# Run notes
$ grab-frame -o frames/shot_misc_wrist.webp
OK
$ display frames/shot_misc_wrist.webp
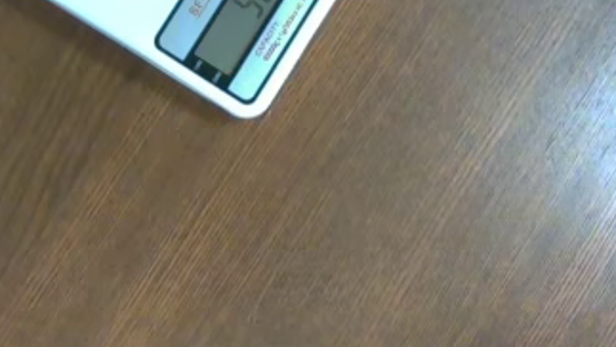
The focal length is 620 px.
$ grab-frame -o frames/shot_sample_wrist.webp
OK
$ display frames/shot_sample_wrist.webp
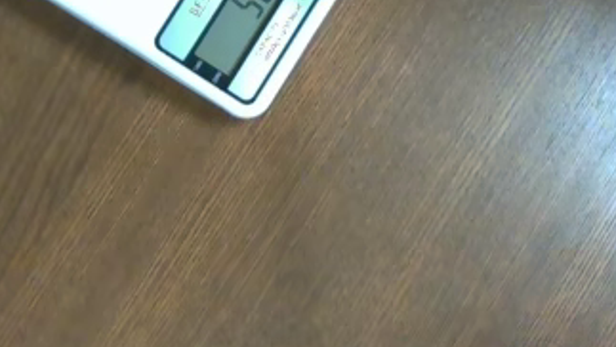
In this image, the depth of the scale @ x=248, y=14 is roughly 0.295 metres.
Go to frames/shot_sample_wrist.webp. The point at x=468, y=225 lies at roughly 0.319 metres from the camera.
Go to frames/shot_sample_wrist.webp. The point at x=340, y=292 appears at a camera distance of 0.308 metres.
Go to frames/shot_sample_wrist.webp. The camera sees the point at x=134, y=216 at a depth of 0.298 metres.
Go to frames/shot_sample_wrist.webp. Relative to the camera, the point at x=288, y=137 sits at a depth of 0.311 metres.
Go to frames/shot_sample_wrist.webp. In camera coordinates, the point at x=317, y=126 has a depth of 0.313 metres.
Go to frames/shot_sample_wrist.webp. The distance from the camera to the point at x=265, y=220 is 0.306 metres.
